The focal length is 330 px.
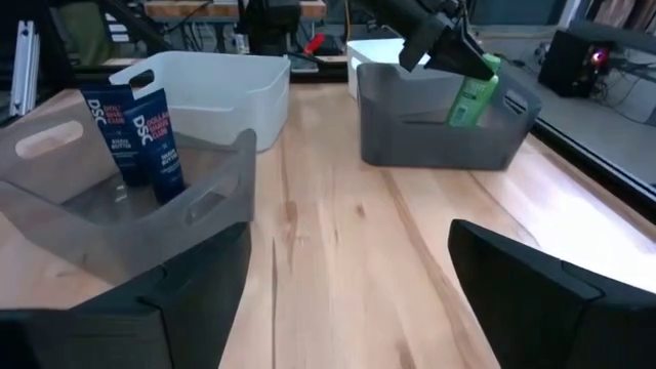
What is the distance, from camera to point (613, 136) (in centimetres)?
237.0

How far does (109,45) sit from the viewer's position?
1.493 metres

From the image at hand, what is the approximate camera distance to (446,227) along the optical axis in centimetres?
30.7

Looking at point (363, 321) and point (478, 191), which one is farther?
point (478, 191)

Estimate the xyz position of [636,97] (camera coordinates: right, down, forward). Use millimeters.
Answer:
(2519, -679, 2682)

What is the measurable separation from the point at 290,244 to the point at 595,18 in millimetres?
4206

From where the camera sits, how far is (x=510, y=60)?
147.75 inches

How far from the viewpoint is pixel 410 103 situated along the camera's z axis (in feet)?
1.573

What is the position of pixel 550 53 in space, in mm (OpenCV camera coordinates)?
(2115, -1201, 3102)

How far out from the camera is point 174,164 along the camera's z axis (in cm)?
30.6

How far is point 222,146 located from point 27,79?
1.372ft

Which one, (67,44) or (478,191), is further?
(67,44)

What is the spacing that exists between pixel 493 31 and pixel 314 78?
5029 mm

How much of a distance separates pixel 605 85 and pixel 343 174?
363.5 cm

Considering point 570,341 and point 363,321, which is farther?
point 363,321

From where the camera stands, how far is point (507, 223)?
0.313 meters

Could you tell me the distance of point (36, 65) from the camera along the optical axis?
511mm
